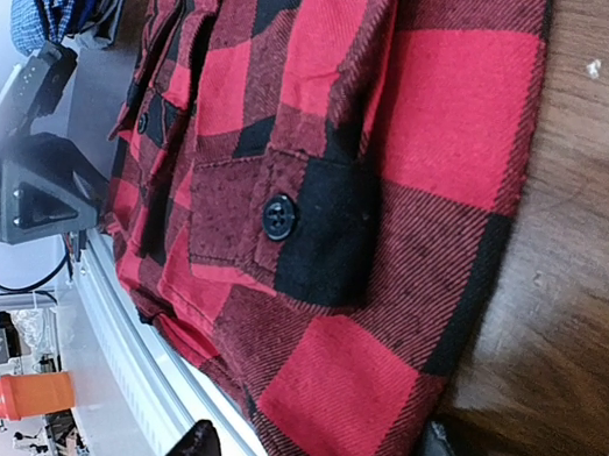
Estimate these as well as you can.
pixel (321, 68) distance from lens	9 cm
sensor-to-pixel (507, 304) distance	8 cm
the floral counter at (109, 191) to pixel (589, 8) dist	floral counter not found
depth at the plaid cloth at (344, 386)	10 cm
